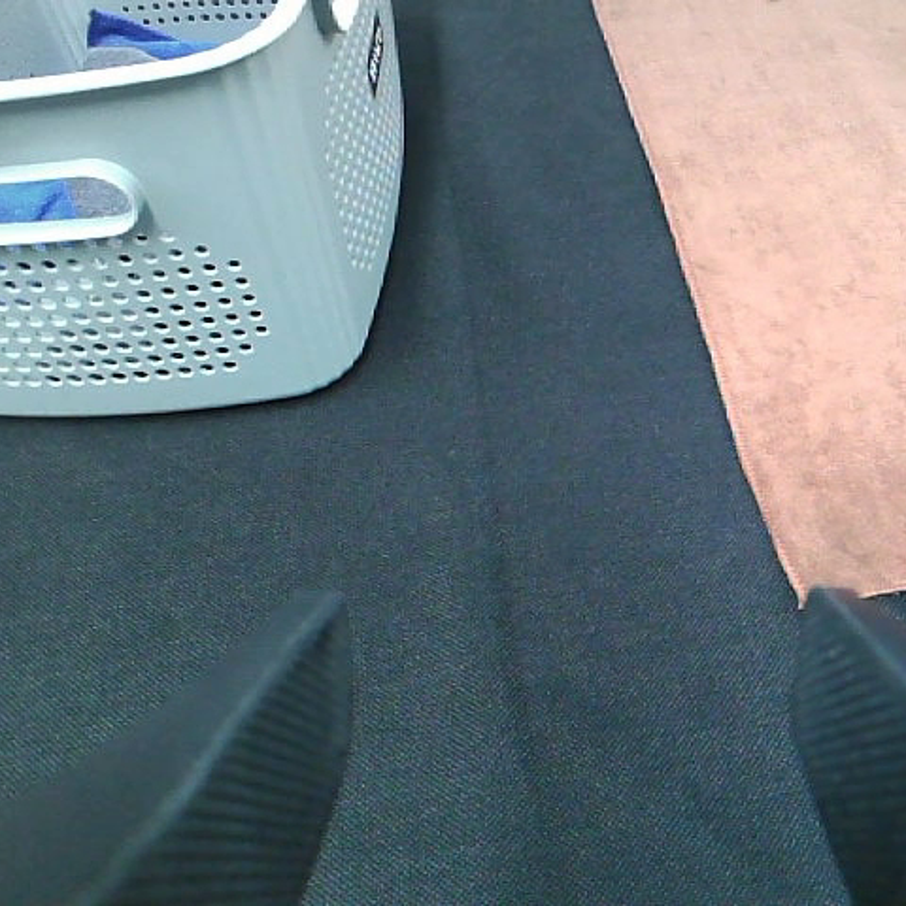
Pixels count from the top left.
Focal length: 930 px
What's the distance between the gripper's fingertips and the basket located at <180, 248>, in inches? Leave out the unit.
12.5

